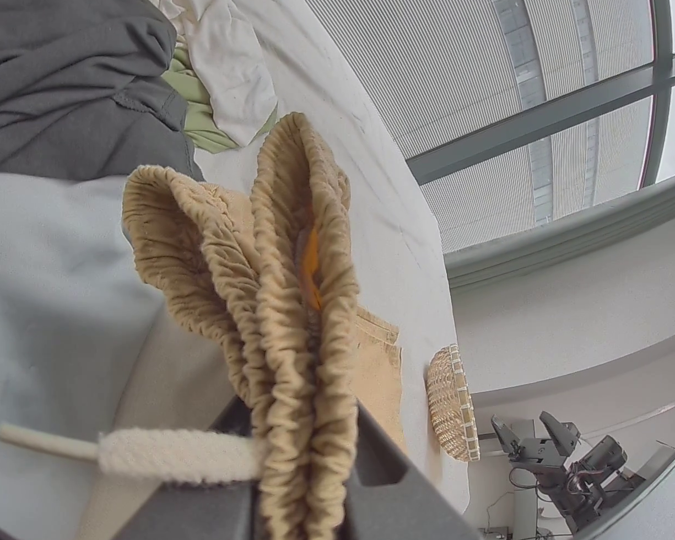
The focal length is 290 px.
The camera is separated from the surface at 48,227 by 3.4 in.
The estimated distance from the surface at 75,296 to the surface at 66,30 is 5.5 in.
From where the picture was taken, the surface at 66,30 is about 2.8 in away.
